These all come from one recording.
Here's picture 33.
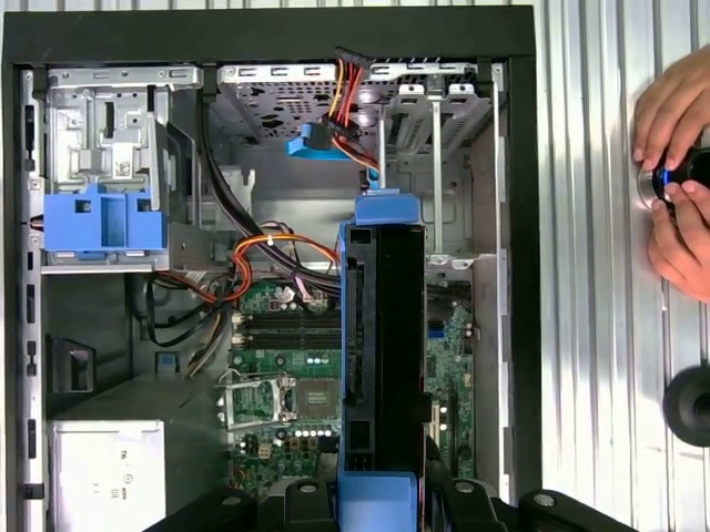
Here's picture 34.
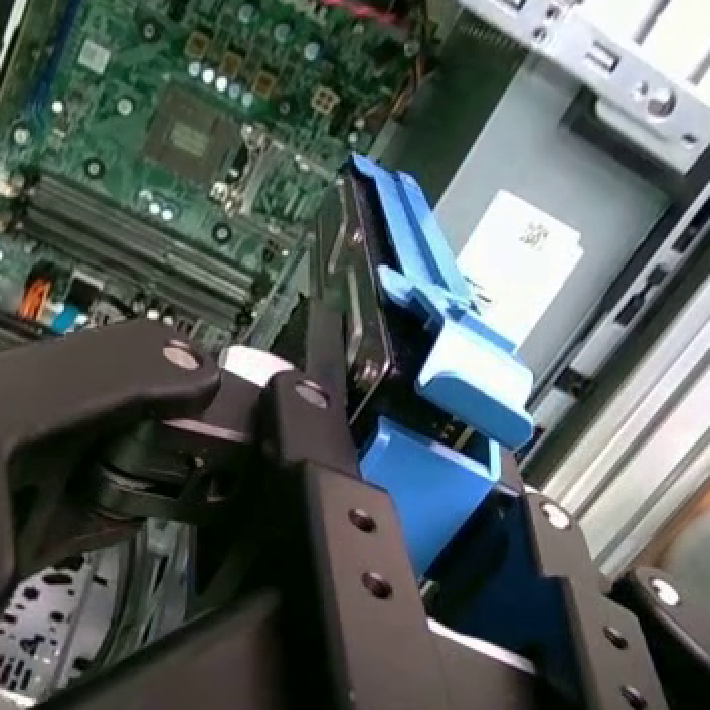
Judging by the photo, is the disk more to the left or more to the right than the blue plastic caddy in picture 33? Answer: right
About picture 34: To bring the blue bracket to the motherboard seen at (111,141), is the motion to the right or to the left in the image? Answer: left
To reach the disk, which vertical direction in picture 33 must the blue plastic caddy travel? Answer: down
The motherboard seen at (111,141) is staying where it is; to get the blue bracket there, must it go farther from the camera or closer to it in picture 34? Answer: farther
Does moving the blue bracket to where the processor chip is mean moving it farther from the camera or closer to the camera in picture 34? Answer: farther
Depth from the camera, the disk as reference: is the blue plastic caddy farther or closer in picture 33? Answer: farther
